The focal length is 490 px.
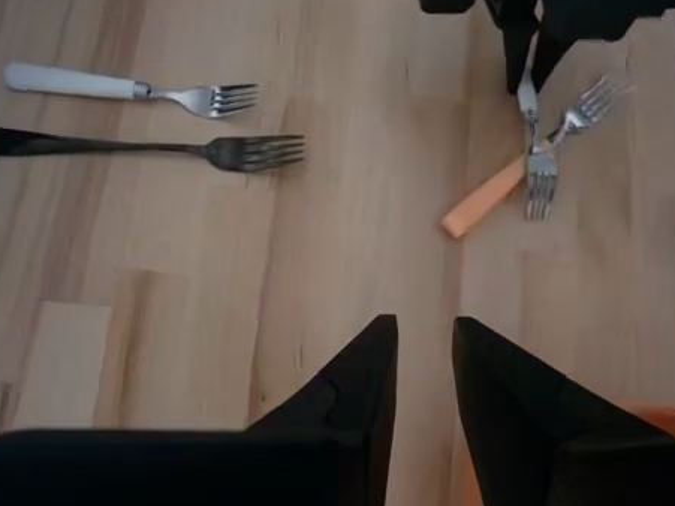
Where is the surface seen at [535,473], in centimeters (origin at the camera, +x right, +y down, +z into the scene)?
(2.6, 2.9, 6.1)

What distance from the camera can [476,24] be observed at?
0.394 m

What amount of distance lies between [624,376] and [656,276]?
8.5 cm

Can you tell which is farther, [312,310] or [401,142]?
[401,142]

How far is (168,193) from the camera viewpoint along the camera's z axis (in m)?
0.348

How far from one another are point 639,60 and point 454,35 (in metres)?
0.170

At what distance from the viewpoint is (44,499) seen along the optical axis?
0.037 metres

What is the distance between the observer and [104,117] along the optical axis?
35.6cm

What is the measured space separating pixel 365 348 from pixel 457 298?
0.273 m

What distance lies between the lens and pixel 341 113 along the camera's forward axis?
1.211 ft

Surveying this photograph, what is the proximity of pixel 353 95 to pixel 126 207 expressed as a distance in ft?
0.595

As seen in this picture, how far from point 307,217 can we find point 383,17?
17.8 centimetres

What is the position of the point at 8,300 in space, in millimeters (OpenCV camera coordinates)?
(-207, 30, 328)

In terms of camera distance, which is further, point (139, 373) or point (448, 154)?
point (448, 154)

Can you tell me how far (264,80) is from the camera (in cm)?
37.0

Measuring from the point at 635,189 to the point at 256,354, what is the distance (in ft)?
1.060

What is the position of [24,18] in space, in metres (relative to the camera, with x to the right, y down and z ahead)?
(-0.220, -0.166, 0.368)

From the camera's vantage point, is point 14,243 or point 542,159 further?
point 542,159

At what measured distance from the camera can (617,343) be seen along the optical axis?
13.59 inches

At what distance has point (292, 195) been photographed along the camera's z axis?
354 millimetres

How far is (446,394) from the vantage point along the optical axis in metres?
0.331
